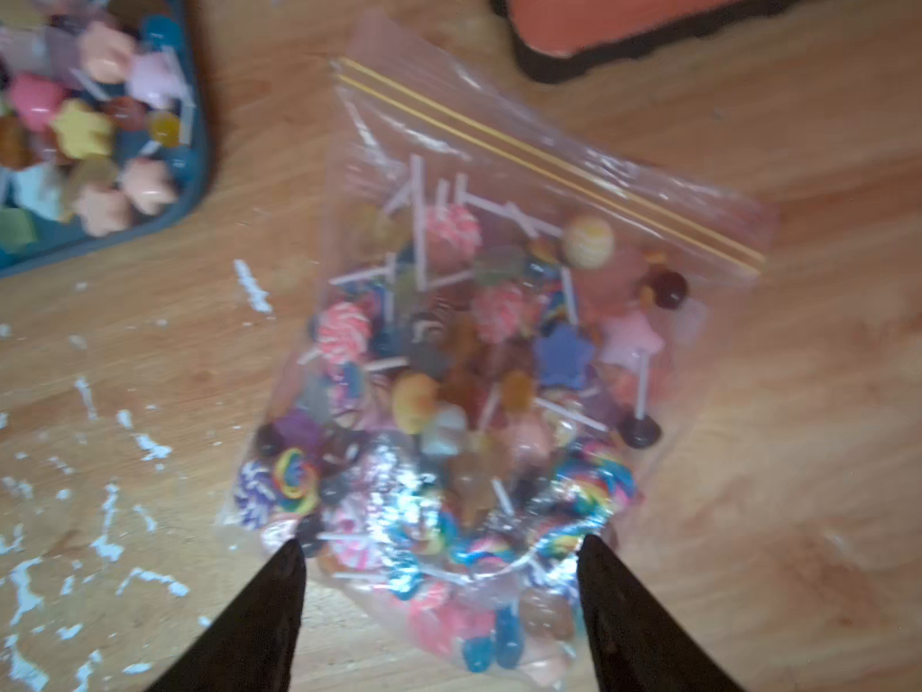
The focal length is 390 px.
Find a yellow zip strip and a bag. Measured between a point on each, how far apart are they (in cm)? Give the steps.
Yellow zip strip: at (342, 78), depth ≈ 18.2 cm
Bag: at (538, 282), depth ≈ 16.5 cm
Offset in the image plane ≈ 12.7 cm
Depth offset = 18.2 - 16.5 = 1.7 cm
Total distance = √(offset in the image plane² + depth offset²) = √(12.7² + 1.7²) = 12.8 cm
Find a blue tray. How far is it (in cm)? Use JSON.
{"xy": [61, 243], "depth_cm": 19.2}
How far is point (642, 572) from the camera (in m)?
0.169
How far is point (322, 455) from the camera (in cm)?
15.8
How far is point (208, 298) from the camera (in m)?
0.190
